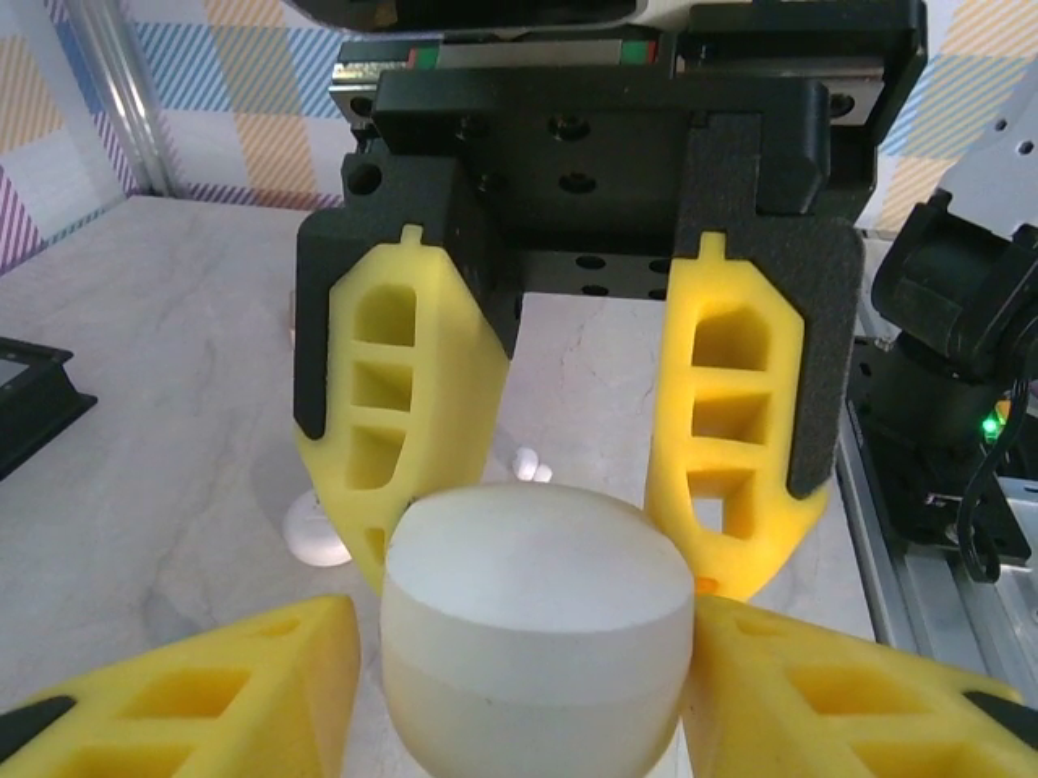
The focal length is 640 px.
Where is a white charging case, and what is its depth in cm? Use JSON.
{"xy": [532, 624], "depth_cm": 6.5}
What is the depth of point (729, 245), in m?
0.090
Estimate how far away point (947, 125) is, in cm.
57.5
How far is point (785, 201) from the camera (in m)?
0.089
